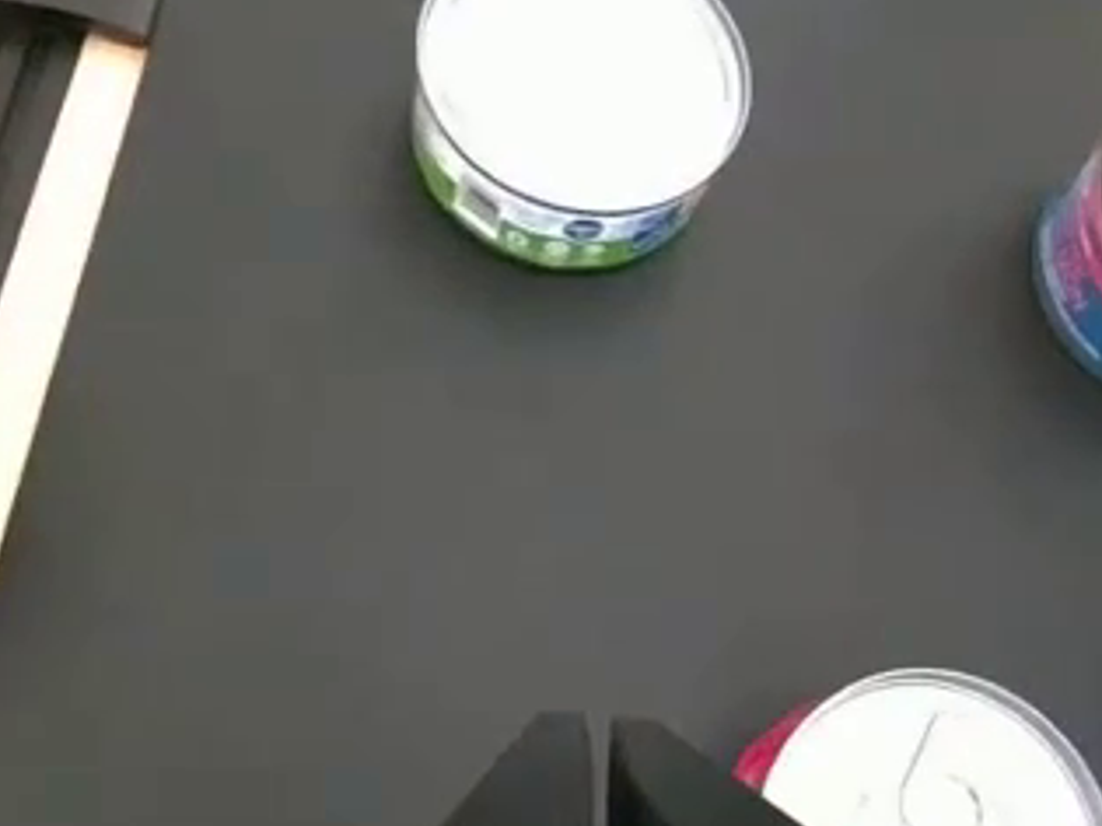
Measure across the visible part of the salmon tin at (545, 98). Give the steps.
Actual size ≈ 8.4 cm
Edges: (418, 98), (750, 98)
Size in pixels = 750 - 418 = 332 px
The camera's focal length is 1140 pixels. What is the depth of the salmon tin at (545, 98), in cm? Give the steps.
Depth = focal length × actual size / size in pixels = 1140 × 8.4 / 332 = 28.8 cm
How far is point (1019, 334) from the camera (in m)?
0.320
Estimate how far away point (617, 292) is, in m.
0.304
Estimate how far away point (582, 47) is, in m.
0.284
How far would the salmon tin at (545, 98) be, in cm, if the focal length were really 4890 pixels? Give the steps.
Depth = focal length × actual size / size in pixels = 4890 × 8.4 / 332 = 123.7 cm
